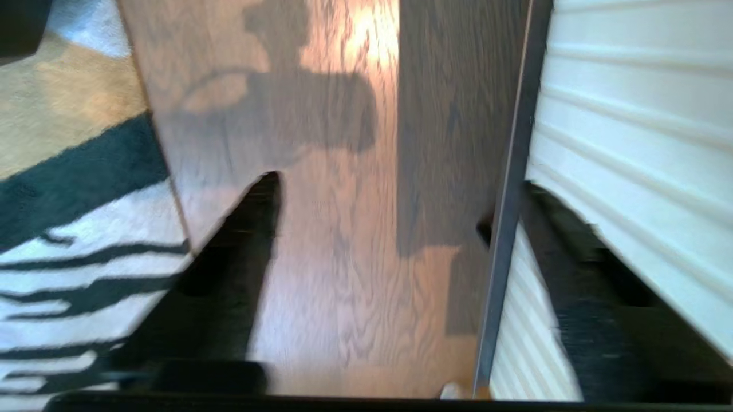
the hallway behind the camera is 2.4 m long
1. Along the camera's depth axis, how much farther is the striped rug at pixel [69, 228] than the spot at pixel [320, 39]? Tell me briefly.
I'd say 7.7 cm.
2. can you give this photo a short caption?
gripper above a wooden floor
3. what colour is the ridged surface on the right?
white
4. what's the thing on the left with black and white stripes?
a rug
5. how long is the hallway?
2.4 m
